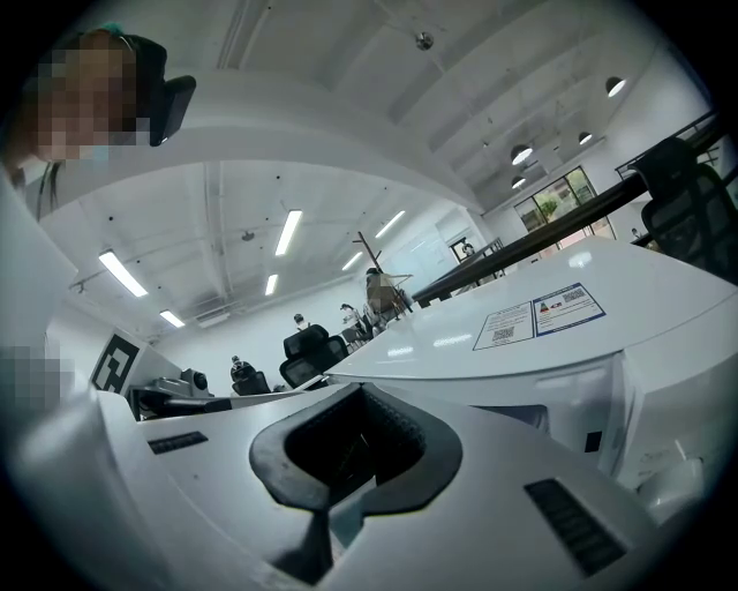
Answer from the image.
Question: What's the depth to point (240, 233)?
Answer: About 2.644 m.

Question: closest to cam between point (308, 346) and point (471, 394)?
Answer: Point (471, 394).

Question: Which is the more distant of point (279, 215) and point (509, 326)?
Answer: Point (279, 215).

Question: For this image, is point (516, 386) less than 0.03 m away from the camera? Write 1 for yes and 0 for no.
Answer: 0

Question: How far away does point (521, 372) sit from the point where this was shot?
Answer: About 0.069 m.

Question: need distance point (279, 215) to point (509, 326)
Answer: About 3.581 m.

